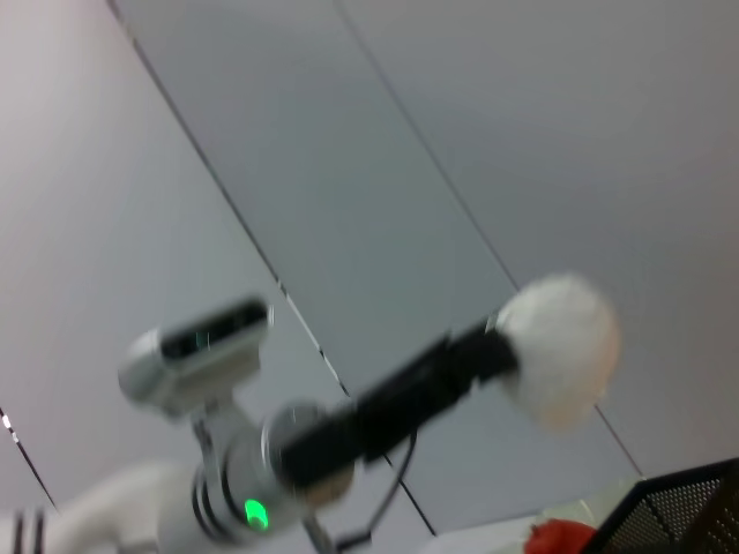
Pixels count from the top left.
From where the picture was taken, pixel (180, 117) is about 43.5 inches away.
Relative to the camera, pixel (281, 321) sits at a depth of 41.7 inches.
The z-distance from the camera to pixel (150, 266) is 39.8 inches.
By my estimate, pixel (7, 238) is 37.3 inches from the camera.
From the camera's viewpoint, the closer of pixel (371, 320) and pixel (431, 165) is pixel (431, 165).
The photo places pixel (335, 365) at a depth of 41.6 inches.
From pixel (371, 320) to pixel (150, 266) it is 13.1 inches.
